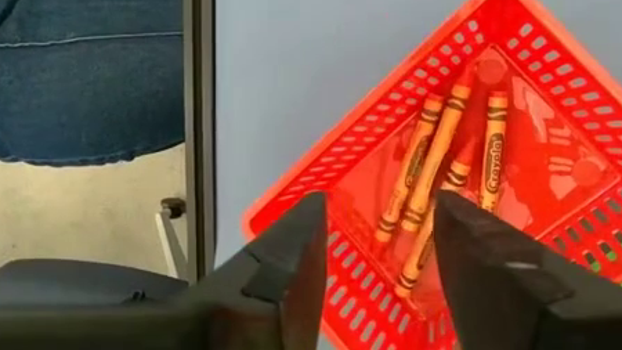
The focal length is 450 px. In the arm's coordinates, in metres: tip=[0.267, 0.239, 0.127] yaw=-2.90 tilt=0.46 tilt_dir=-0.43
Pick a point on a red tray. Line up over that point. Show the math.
Red tray: at (610, 194)
Spot straight below the gripper: (453, 152)
Gap right in the picture ~ 0.070 m
Gap up in the picture ~ -0.016 m
Picture right, in the arm's axes = (cos(yaw), sin(yaw)) = (cos(-2.90), sin(-2.90)) = (-0.971, -0.239)
Picture up, in the arm's axes = (-sin(yaw), cos(yaw)) = (0.239, -0.971)
Move = gap right * picture right + gap up * picture up = 0.070 * (-0.971, -0.239) + (-0.016) * (0.239, -0.971) = (-0.072, -0.001) m
Goal = tip + move = (0.267, 0.239) + (-0.072, -0.001) = (0.195, 0.238) m
Distance to move = sqrt((-0.072)**2 + (-0.001)**2) = 0.072 m
Lined up already (within 0.02 m)? 0.072 >= 0.02, so no
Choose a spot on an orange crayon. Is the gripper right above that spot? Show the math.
Orange crayon: at (459, 169)
Spot straight below the gripper: (453, 152)
Gap right in the picture ~ 0.003 m
Gap up in the picture ~ -0.008 m
Picture right, in the arm's axes = (cos(yaw), sin(yaw)) = (cos(-2.90), sin(-2.90)) = (-0.971, -0.239)
Picture up, in the arm's axes = (-sin(yaw), cos(yaw)) = (0.239, -0.971)
Move = gap right * picture right + gap up * picture up = 0.003 * (-0.971, -0.239) + (-0.008) * (0.239, -0.971) = (-0.005, 0.007) m
Goal = tip + move = (0.267, 0.239) + (-0.005, 0.007) = (0.262, 0.246) m
Distance to move = sqrt((-0.005)**2 + 0.007**2) = 0.009 m
Lined up (within 0.02 m)? 0.009 < 0.02, so yes
